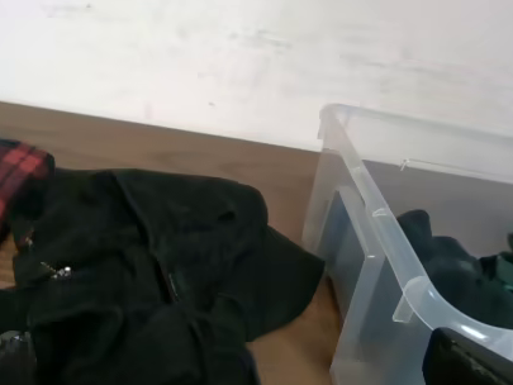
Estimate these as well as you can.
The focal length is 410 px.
1. The dark cloth at pixel (185, 280), left of the hand or right of it?
Left.
2. Fingertips: closer than 20 centimetres to the container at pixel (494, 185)? True or false?
False.
3. Teleop check — nudging the hand 7.1 centimetres forward, would it still be short of the dark cloth at pixel (185, 280)? True or false?
True.
